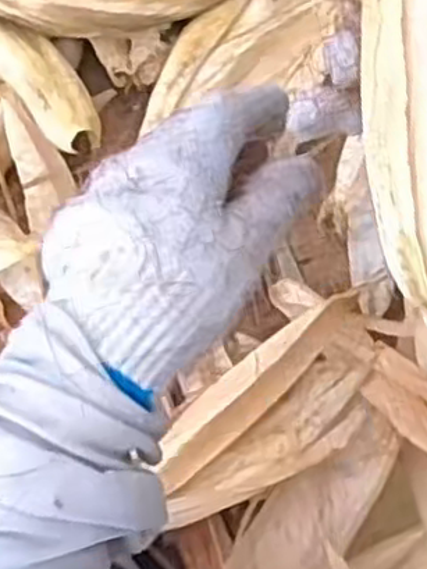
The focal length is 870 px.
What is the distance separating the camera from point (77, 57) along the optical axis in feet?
2.959

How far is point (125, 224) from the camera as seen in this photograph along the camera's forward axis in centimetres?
33.9

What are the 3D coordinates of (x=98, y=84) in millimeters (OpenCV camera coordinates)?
(-120, -209, 910)

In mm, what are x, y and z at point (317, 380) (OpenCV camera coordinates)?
(94, 84, 784)

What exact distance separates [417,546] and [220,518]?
19.2cm

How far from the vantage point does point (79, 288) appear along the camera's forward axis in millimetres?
340

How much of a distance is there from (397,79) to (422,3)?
0.090ft

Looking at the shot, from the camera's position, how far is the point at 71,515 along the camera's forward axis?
31.2 centimetres

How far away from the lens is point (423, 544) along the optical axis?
2.335 ft

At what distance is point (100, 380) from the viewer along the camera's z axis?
1.052 feet

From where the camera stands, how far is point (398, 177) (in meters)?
0.300

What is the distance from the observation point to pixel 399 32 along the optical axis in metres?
0.287

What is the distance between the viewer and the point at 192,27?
84.2 cm

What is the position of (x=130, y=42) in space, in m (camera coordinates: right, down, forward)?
(-0.084, -0.243, 0.868)
